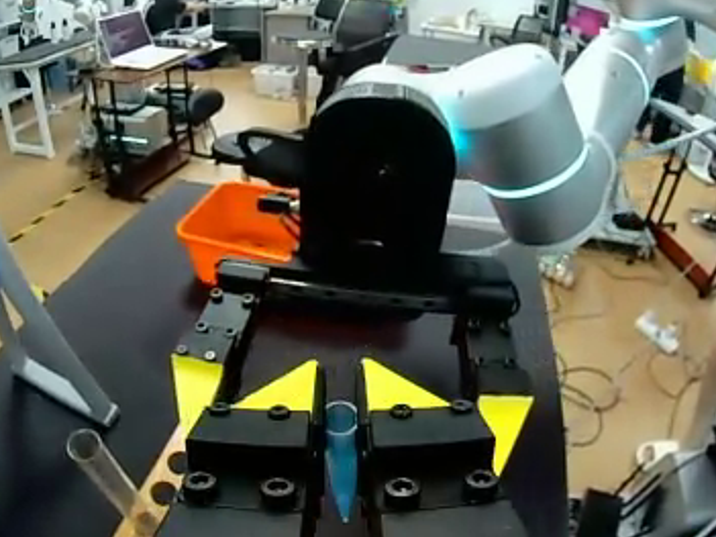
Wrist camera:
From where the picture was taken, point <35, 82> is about 211 centimeters away.
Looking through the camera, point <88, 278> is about 56 centimeters away.
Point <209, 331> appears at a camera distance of 16 centimeters.
